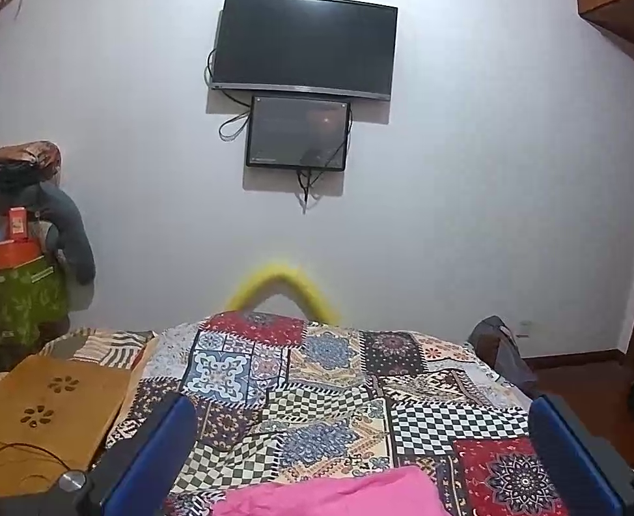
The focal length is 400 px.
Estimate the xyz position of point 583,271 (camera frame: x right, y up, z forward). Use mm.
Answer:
(1469, -55, 1863)

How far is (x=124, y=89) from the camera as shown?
147.7cm

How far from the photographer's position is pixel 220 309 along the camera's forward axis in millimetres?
1702

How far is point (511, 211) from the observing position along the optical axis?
174.7cm

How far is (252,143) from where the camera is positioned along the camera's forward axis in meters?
1.512

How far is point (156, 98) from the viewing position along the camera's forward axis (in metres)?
1.503

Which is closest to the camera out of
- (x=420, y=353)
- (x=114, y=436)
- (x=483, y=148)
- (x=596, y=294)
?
(x=114, y=436)

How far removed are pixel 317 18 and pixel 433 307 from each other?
1388 millimetres

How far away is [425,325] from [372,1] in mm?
1516

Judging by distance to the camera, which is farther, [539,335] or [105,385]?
[539,335]

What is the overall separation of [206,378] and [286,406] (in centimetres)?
18.8

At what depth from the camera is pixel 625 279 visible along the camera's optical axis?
6.279 feet

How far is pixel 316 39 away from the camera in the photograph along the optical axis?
1.451 m

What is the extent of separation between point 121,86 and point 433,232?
1.535 metres

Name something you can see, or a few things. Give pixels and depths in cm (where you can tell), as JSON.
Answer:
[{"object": "TV", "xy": [303, 45], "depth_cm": 145.2}, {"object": "piled green basket", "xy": [3, 292]}, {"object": "patchwork bedspread", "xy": [310, 384], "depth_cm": 77.7}, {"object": "wooden lap table", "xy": [30, 429]}]

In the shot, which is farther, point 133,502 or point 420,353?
point 420,353

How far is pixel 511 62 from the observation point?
159.7cm

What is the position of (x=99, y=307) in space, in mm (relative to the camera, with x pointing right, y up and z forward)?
(-1006, -211, 1640)
